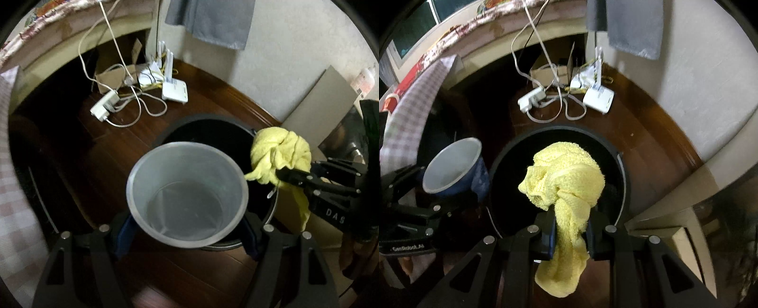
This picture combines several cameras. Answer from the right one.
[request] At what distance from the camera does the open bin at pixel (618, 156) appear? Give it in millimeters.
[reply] The camera is 219 mm from the open bin at pixel (618, 156).
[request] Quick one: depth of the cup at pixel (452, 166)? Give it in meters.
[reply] About 0.141 m.
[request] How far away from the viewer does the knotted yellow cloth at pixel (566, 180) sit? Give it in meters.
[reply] Approximately 0.089 m.
